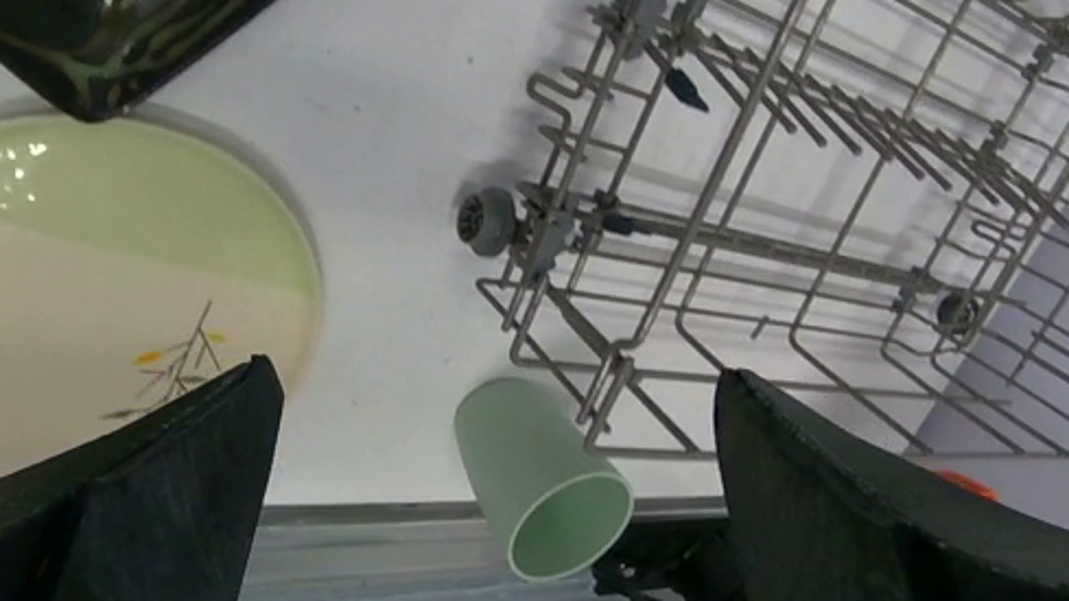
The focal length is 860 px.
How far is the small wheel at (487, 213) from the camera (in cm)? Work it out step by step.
Actual size ≈ 3.4 cm
Opposite edges: (487, 189), (487, 256)
Size in pixels = 256 - 189 = 67 px
Depth = focal length × actual size / size in pixels = 860 × 3.4 / 67 = 43.6 cm
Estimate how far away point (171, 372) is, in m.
0.42
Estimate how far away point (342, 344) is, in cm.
46.5
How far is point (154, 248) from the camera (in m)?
0.38
